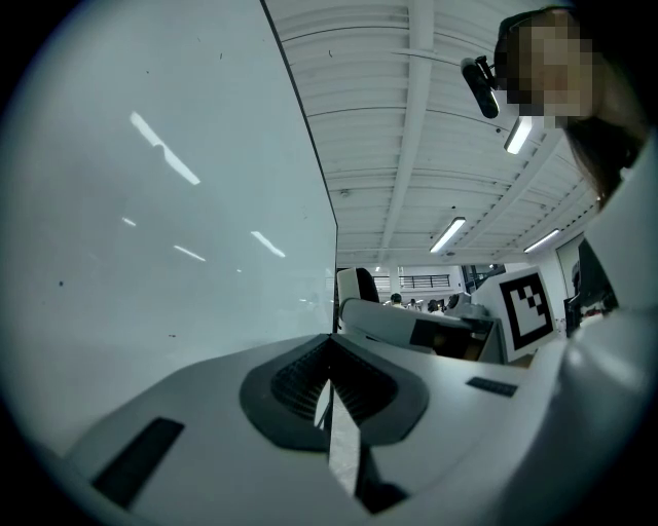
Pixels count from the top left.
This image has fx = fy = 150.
Along the camera's viewing axis, pixel (x=285, y=233) is 266 millimeters out.
Along the camera's viewing axis, pixel (x=434, y=226) is 2452 millimeters out.
Along the camera's viewing axis, pixel (x=210, y=240) is 121 millimeters out.
Along the camera's viewing axis, pixel (x=403, y=199) is 1942 millimeters out.
